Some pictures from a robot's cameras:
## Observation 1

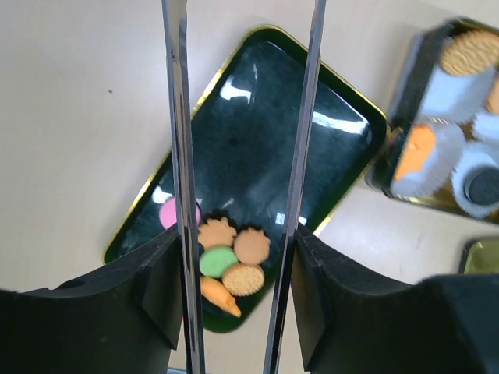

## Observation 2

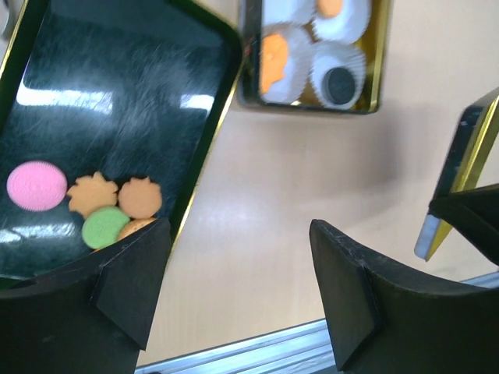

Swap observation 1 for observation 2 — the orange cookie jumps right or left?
left
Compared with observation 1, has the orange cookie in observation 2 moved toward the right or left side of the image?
left
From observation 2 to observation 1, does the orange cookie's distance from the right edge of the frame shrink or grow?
shrink
